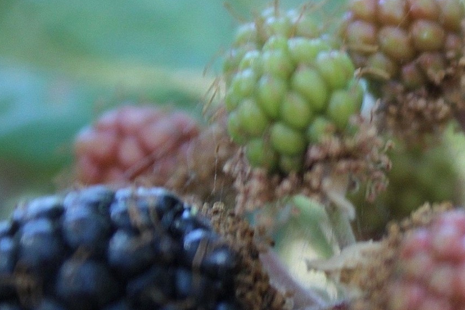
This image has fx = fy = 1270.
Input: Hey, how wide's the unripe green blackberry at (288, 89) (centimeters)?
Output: 1.0 cm.
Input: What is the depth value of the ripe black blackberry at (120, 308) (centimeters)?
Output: 8.4 cm.
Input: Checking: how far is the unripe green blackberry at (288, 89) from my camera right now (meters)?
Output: 0.090 m.
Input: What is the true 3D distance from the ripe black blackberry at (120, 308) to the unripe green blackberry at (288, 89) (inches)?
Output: 0.8 in.
